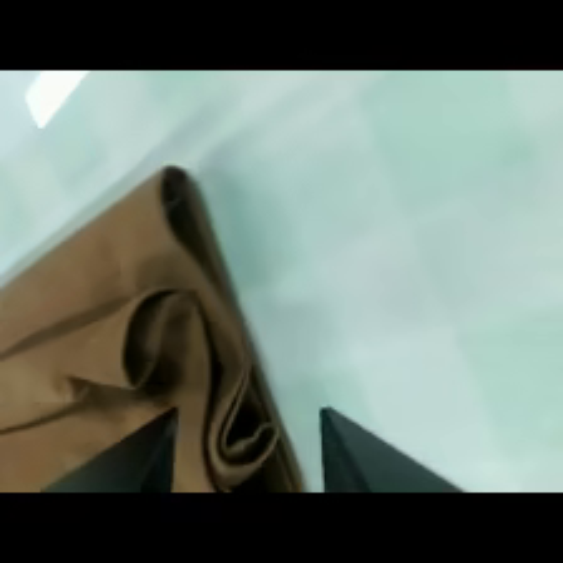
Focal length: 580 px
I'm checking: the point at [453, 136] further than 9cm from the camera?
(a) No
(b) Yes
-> b
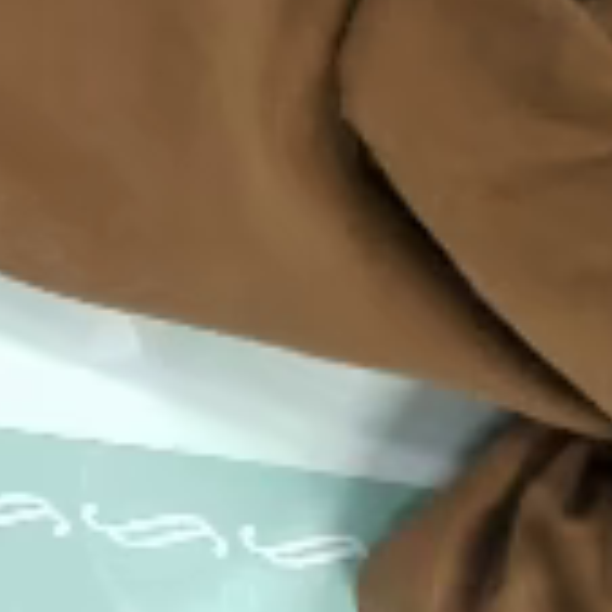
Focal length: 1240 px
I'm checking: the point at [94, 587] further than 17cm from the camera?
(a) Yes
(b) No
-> a
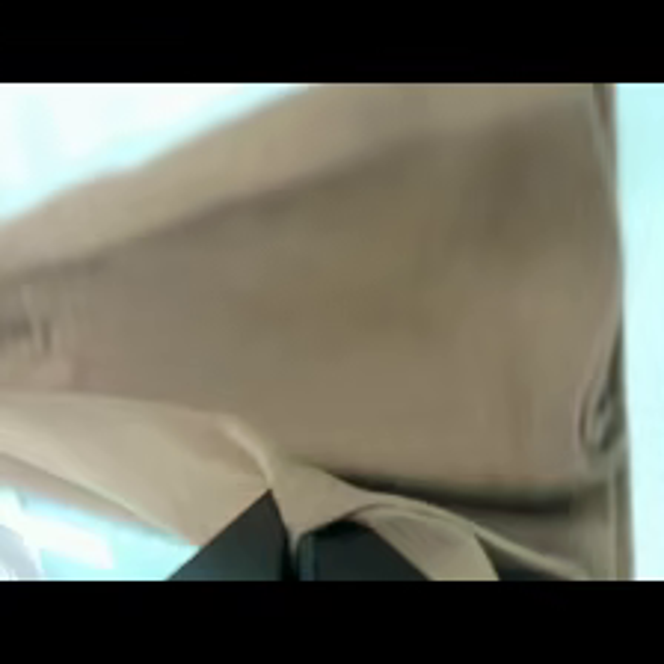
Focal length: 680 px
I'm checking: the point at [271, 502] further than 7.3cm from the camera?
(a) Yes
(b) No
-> a
